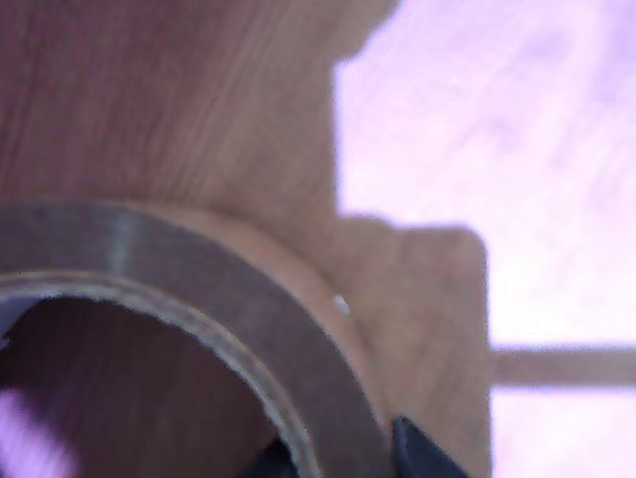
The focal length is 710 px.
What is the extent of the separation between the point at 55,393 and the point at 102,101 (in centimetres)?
7.0

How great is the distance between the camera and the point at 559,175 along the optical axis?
0.515 ft

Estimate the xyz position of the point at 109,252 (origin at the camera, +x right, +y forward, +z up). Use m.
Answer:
(-0.031, 0.106, -0.002)

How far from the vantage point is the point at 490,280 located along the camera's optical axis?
0.161 metres

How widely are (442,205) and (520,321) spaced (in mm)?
32

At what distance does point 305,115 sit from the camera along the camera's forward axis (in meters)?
0.160

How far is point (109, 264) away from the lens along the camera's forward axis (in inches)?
4.17

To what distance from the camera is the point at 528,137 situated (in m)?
0.157

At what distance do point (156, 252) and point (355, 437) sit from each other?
4.1cm

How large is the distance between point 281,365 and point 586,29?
10.0cm

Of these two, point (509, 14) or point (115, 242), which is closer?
point (115, 242)

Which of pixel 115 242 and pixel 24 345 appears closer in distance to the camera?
pixel 115 242

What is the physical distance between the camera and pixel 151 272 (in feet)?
0.345

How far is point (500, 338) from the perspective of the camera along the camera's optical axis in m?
0.162

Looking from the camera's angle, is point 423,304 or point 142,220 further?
point 423,304

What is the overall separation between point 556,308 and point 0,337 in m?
0.127

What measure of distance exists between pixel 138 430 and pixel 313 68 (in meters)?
0.094

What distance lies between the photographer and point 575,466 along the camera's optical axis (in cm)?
16.4

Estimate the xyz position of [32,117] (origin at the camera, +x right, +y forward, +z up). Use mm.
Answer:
(-65, 166, 27)

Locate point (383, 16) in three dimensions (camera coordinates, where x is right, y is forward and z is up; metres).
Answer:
(0.014, 0.157, 0.048)

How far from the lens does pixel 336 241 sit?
0.534 feet
